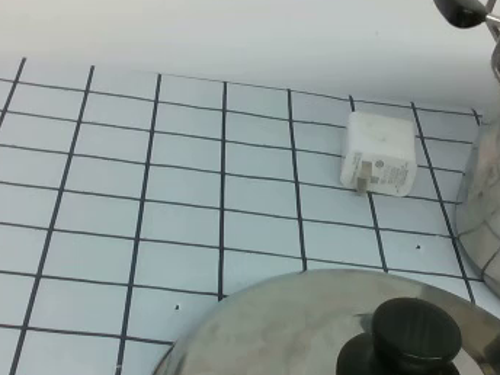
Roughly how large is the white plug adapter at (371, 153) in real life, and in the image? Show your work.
Real size ≈ 4.9 cm
Opposite edges: (343, 150), (416, 159)
Size in the image = √((416 − 343)² + (159 − 150)²) = 74 px
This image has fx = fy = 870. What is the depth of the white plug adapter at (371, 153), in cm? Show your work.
Distance from the camera = focal length × real size / size in the image = 870 × 4.9 / 74 = 57.6 cm
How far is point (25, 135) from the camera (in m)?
0.587
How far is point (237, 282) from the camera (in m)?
0.493
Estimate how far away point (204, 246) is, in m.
0.517
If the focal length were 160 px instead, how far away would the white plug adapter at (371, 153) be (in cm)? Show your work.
Distance from the camera = focal length × real size / size in the image = 160 × 4.9 / 74 = 10.6 cm
